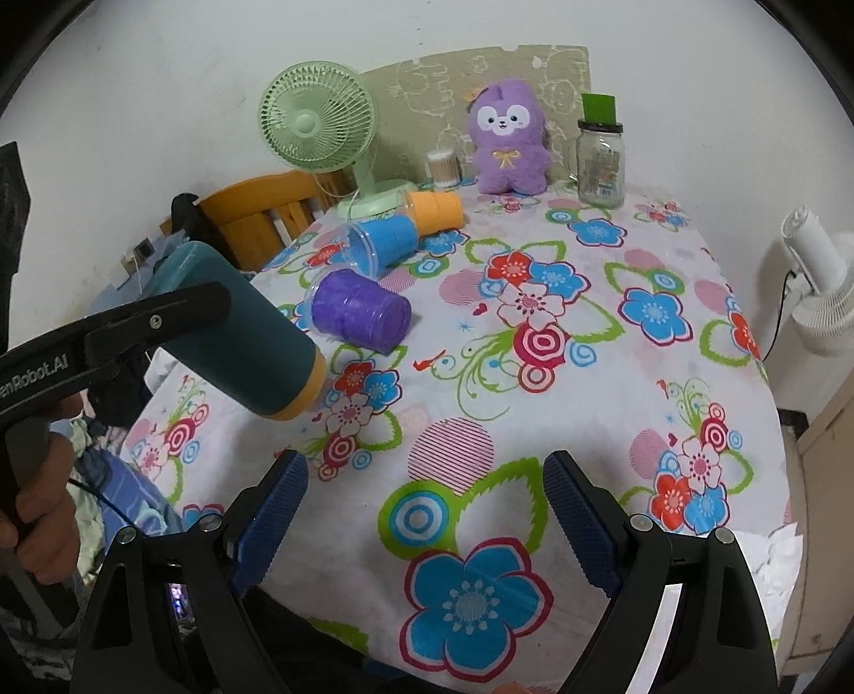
Suppose the frame gets spun around a half turn. Would the teal cup at (252, 341) then be to the left or right of the orange cup at (435, 209)?
Answer:
right
If the true camera distance of the teal cup at (252, 341) were mistakenly recorded as the distance of the orange cup at (435, 209), would the recorded value for the orange cup at (435, 209) be too low or too high?
Answer:
too low
Which object has less sideways clearance from the picture's right border, the teal cup at (252, 341) or the blue cup at (382, 243)?
Answer:
the blue cup
If pixel size alone were used to judge real size, would that method underestimate or overestimate the purple cup at (360, 309) relative to the teal cup at (252, 341)?
Answer:
underestimate
